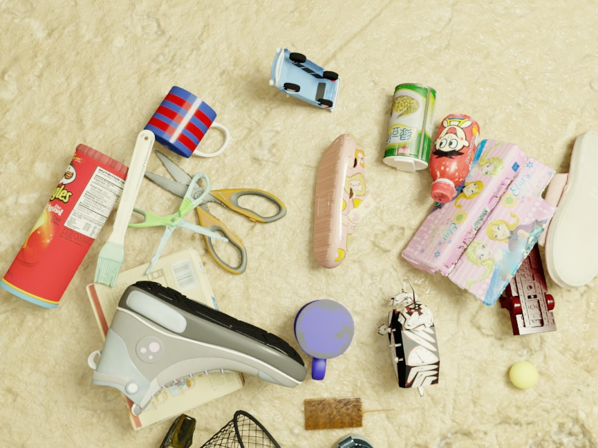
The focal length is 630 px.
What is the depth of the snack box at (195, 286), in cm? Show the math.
Opposite edges: (139, 265), (190, 409)
Actual size across the line of sight ≈ 21.2 cm
Size in pixels = √((190 - 139)² + (409 - 265)²) = 153 px
Distance from the camera = focal length · actual size / size in pixels = 630 · 21.2 / 153 = 87.3 cm
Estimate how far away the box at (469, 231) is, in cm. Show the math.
Opposite edges: (517, 147), (430, 272)
Actual size across the line of sight ≈ 22.1 cm
Size in pixels = √((517 - 430)² + (272 - 147)²) = 152 px
Distance from the camera = focal length · actual size / size in pixels = 630 · 22.1 / 152 = 91.6 cm
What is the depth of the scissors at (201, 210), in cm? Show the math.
Opposite edges: (154, 152), (286, 210)
Actual size across the line of sight ≈ 21.3 cm
Size in pixels = √((286 - 154)² + (210 - 152)²) = 144 px
Distance from the camera = focal length · actual size / size in pixels = 630 · 21.3 / 144 = 93.2 cm
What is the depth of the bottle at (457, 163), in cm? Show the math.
Opposite edges: (466, 114), (437, 202)
Actual size across the line of sight ≈ 13.7 cm
Size in pixels = √((466 - 437)² + (202 - 114)²) = 93 px
Distance from the camera = focal length · actual size / size in pixels = 630 · 13.7 / 93 = 92.8 cm
